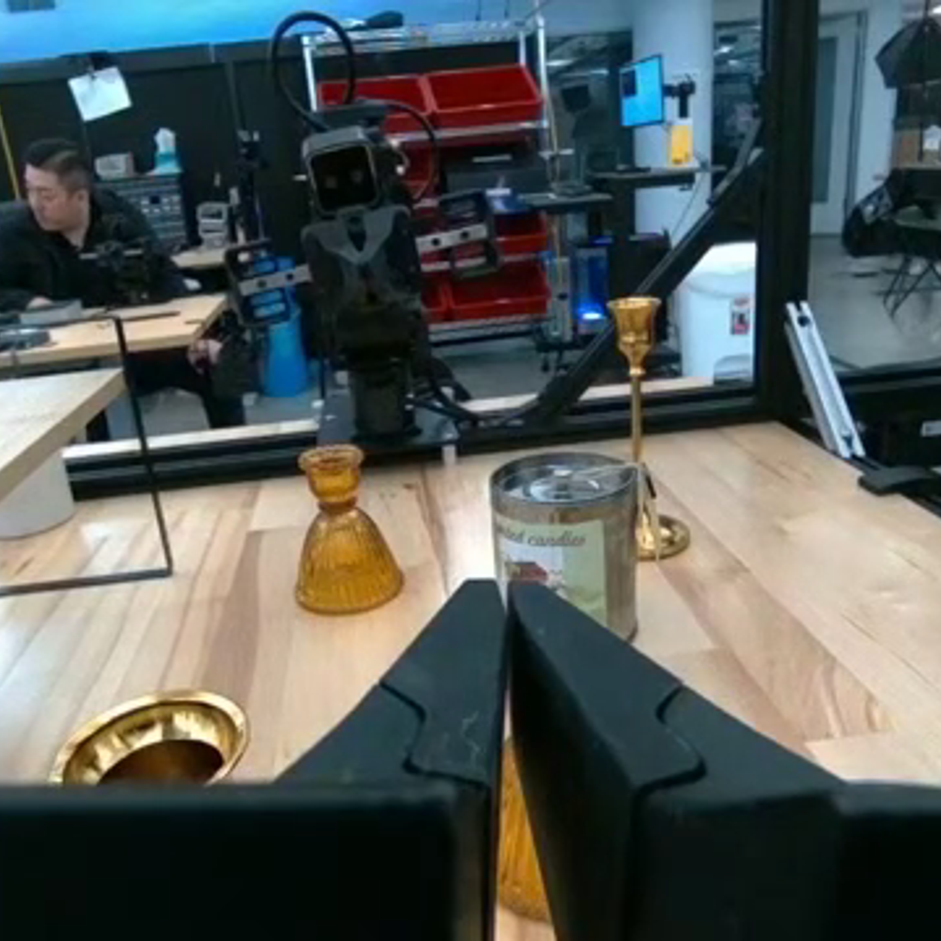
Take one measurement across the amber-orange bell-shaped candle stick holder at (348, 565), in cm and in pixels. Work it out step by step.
True span ≈ 10.2 cm
Edges: (348, 445), (348, 612)
Span in the image = 612 - 445 = 167 px
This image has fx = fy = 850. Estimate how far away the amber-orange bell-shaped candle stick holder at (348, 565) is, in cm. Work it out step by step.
Depth = focal length × true span / span in the image = 850 × 10.2 / 167 = 51.9 cm
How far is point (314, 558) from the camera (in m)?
0.52
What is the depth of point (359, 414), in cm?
75.8
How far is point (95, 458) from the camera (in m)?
0.79
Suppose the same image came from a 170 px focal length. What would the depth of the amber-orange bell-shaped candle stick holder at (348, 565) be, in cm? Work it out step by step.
Depth = focal length × true span / span in the image = 170 × 10.2 / 167 = 10.4 cm
